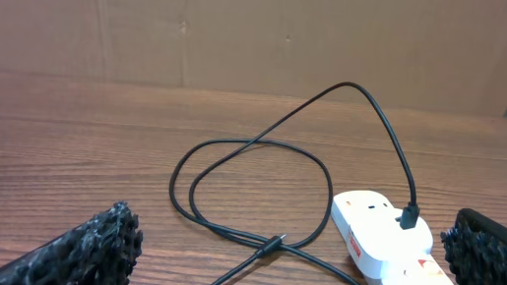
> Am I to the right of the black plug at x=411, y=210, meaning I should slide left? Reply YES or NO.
NO.
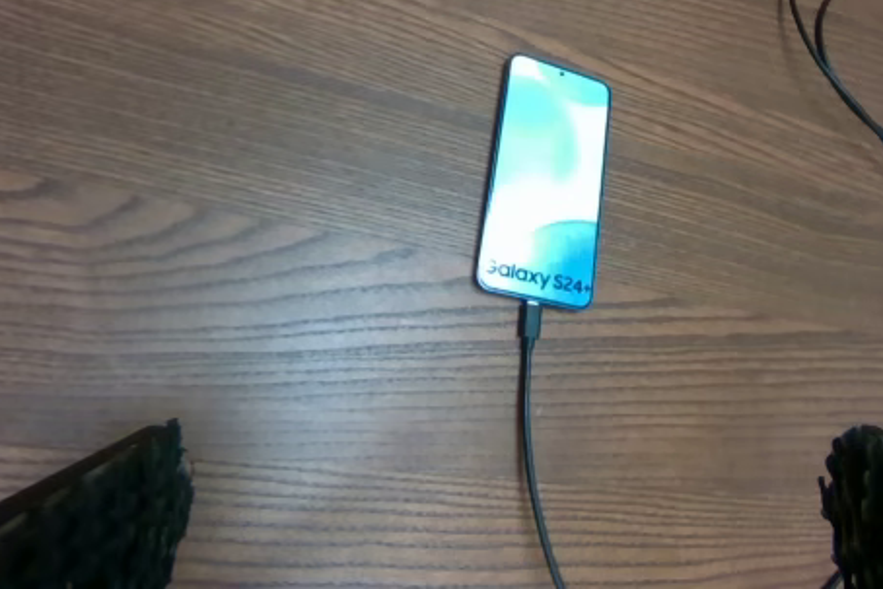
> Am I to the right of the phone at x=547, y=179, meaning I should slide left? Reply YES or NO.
NO.
